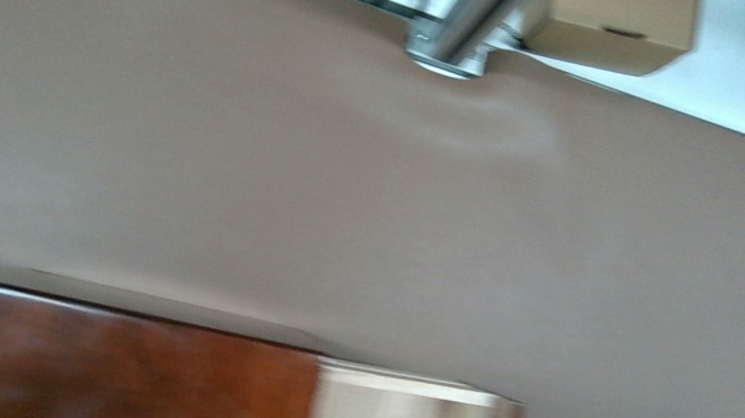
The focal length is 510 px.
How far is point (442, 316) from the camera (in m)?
0.540
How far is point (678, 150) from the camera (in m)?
0.593
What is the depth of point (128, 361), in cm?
28.4
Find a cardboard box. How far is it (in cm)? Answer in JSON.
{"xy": [624, 18], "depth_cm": 50.1}
